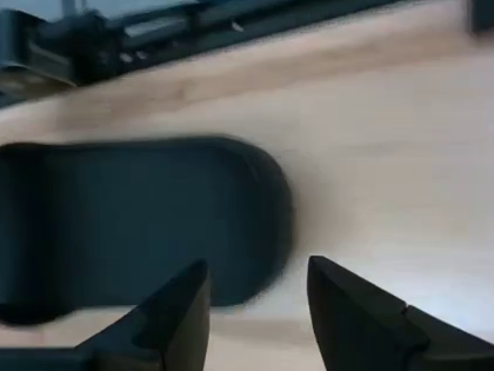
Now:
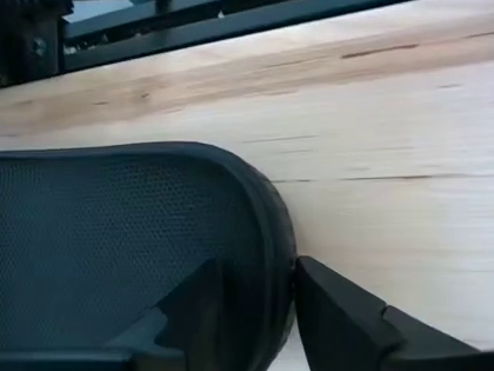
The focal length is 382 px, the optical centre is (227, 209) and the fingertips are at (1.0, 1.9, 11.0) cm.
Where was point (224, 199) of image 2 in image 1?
[240, 183]
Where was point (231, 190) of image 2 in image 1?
[245, 177]
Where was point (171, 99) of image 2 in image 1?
[202, 94]
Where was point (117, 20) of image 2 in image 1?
[159, 35]
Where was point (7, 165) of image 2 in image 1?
[93, 150]
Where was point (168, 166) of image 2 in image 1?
[203, 156]
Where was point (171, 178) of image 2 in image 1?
[204, 166]
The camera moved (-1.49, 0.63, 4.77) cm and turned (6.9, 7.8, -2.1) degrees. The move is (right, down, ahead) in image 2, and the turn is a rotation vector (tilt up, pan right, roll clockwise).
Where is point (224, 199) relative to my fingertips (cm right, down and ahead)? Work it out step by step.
In image 1: (240, 183)
Lens distortion: small
With the camera's turn undone = (240, 183) rotated by (-6.9, -7.8, 2.1) degrees = (188, 229)
Parallax in x = 188 − 224 = -36 px
Pixels from centre = 188 − 227 = -39 px
Depth = (focal length × move right − pixels from centre × move ahead) ÷ parallax = (382 × (-1.49) − (-39) × 4.77) ÷ (-36) = (-569.18 − (-186.03)) ÷ (-36) = -383.15 ÷ (-36) = 10.6 cm
Right of the camera = (x − centre x) × depth ÷ focal length = (224 − 227) × 10.6 ÷ 382 = -0.1 cm
Down from the camera = (y − centre y) × depth ÷ focal length = (199 − 209) × 10.6 ÷ 382 = -0.3 cm
From the fingertips = (right, down, depth) − fingertips = (-0.1, -0.3, 10.6) − (1.0, 1.9, 11.0) = (-1.1, -2.2, -0.4) cm
Between the fingers? no
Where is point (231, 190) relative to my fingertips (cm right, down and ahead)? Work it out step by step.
In image 1: (245, 177)
Lens distortion: small
With the camera's turn undone = (245, 177) rotated by (-6.9, -7.8, 2.1) degrees = (193, 223)
Parallax in x = 193 − 231 = -38 px
Pixels from centre = 193 − 227 = -34 px
Depth = (focal length × move right − pixels from centre × move ahead) ÷ parallax = (382 × (-1.49) − (-34) × 4.77) ÷ (-38) = (-569.18 − (-162.18)) ÷ (-38) = -407 ÷ (-38) = 10.7 cm
Right of the camera = (x − centre x) × depth ÷ focal length = (231 − 227) × 10.7 ÷ 382 = 0.1 cm
Down from the camera = (y − centre y) × depth ÷ focal length = (190 − 209) × 10.7 ÷ 382 = -0.5 cm
From the fingertips = (right, down, depth) − fingertips = (0.1, -0.5, 10.7) − (1.0, 1.9, 11.0) = (-0.9, -2.4, -0.3) cm
Between the fingers? no
